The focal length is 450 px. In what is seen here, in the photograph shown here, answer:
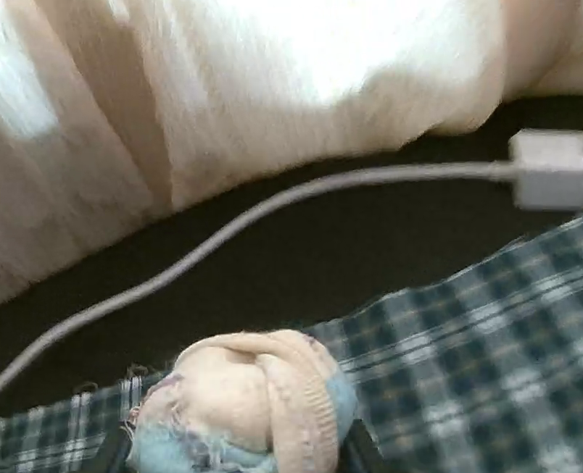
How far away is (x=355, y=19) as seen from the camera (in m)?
0.208

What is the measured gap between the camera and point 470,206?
0.251m

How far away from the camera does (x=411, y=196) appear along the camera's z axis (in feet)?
0.891

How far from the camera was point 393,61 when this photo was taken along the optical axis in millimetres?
234

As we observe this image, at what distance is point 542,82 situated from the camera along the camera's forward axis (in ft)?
0.939

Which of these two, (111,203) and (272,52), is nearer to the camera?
(272,52)

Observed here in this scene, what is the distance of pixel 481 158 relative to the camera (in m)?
0.278

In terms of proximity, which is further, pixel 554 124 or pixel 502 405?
pixel 554 124

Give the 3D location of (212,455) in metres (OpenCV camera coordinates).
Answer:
(-0.017, 0.047, 0.087)

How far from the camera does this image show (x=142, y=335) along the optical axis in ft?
0.837

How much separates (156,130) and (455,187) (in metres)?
0.200

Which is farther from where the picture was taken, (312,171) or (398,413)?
(312,171)

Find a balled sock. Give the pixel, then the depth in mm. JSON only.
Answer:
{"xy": [244, 438], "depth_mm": 91}

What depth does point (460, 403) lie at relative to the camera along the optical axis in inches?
6.47

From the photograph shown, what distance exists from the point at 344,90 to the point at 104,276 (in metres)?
0.222

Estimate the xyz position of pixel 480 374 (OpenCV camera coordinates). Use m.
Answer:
(0.082, 0.055, 0.171)

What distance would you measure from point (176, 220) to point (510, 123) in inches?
10.53

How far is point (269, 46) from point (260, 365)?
0.566 ft

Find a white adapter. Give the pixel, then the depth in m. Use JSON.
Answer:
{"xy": [570, 169], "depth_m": 0.216}
